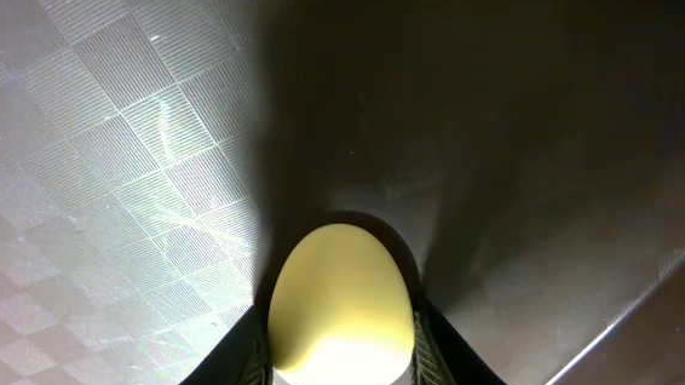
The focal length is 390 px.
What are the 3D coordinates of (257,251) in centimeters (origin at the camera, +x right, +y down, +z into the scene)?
(-1.9, 1.3, 8.7)

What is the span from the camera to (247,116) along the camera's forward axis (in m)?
0.072

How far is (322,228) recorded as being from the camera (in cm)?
8.4

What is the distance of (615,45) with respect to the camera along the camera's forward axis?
68mm

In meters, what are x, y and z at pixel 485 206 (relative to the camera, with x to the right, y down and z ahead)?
(0.030, 0.003, 0.083)

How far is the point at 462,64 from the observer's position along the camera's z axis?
0.069 meters

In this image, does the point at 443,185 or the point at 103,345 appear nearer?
the point at 443,185

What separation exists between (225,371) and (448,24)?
0.220 feet

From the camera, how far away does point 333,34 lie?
0.065 m

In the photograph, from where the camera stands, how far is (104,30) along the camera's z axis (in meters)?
0.064

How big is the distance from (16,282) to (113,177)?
4.2 cm

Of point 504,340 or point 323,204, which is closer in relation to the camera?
point 323,204

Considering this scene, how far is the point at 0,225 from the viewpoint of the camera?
82 mm

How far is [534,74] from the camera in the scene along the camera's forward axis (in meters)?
0.070

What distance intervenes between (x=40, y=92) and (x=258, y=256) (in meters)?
0.052

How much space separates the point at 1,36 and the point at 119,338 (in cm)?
7.4

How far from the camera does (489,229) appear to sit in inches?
3.38

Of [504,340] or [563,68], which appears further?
[504,340]

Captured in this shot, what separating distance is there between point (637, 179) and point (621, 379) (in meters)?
0.064

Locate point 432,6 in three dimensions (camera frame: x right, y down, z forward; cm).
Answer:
(1.5, -3.0, 6.4)
